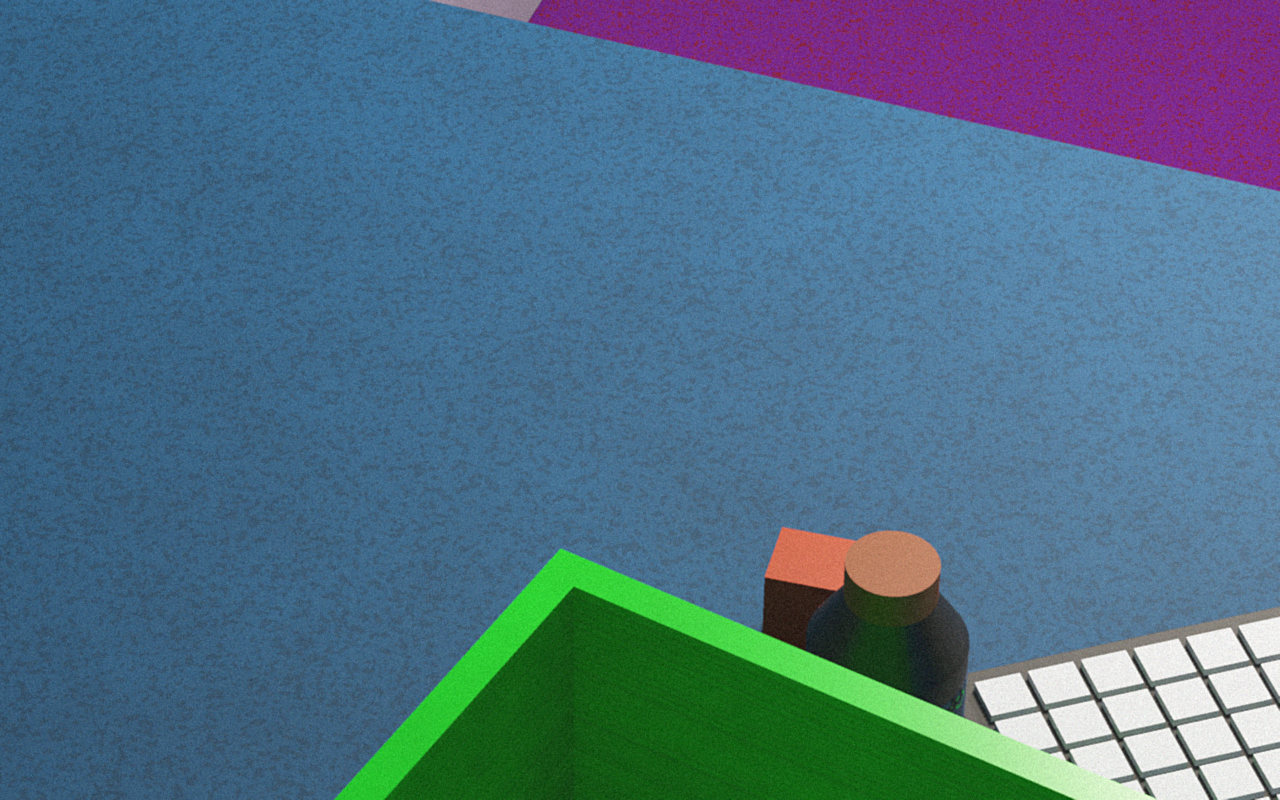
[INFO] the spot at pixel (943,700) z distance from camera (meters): 1.33
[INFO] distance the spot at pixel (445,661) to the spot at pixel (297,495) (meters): 0.10
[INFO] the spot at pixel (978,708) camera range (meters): 1.40
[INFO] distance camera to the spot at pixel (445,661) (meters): 1.44
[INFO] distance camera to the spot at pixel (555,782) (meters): 1.26
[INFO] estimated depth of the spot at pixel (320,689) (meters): 1.43
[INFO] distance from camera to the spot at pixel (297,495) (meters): 1.50
